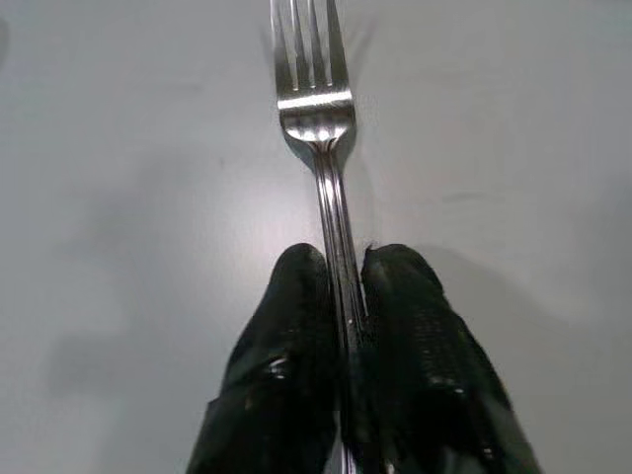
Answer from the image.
the steel fork located at 314,88 distance to camera: 118 millimeters.
pixel 225,200 distance to camera: 116 millimeters.
pixel 308,224 distance to camera: 110 millimeters.
pixel 423,295 distance to camera: 72 millimeters.
pixel 480,44 distance to camera: 127 millimeters.
pixel 461,244 distance to camera: 107 millimeters.
